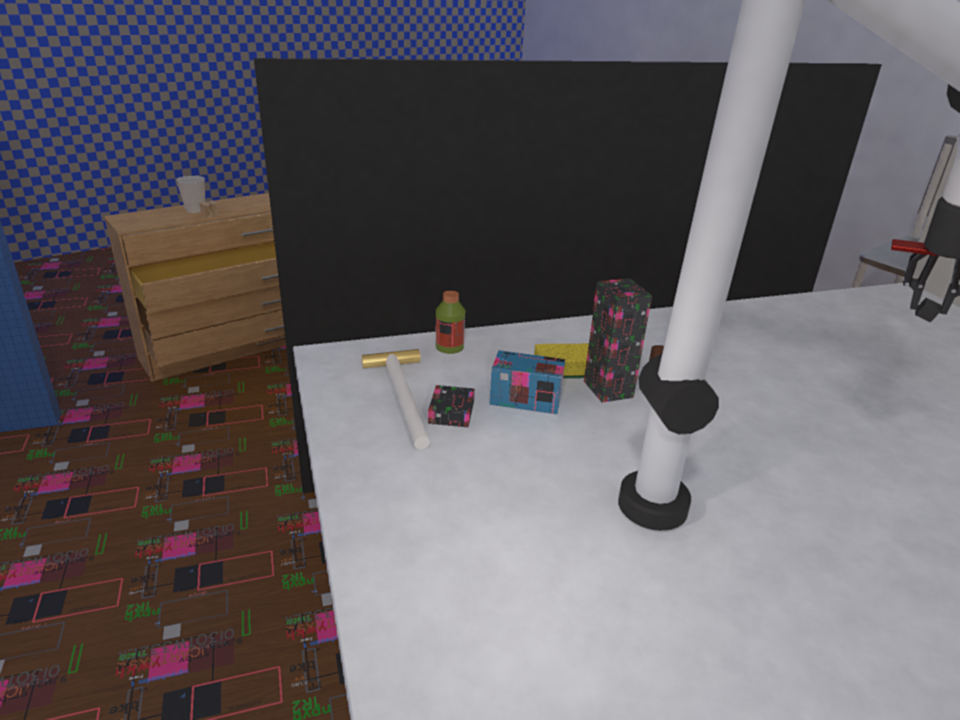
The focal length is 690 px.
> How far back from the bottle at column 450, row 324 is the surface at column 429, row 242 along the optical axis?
Approx. 1.2 feet
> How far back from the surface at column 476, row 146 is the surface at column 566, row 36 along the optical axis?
Approx. 8.5 feet
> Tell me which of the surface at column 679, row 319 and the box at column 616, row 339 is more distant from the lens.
The box at column 616, row 339
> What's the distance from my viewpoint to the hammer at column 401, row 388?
Approx. 4.0 feet
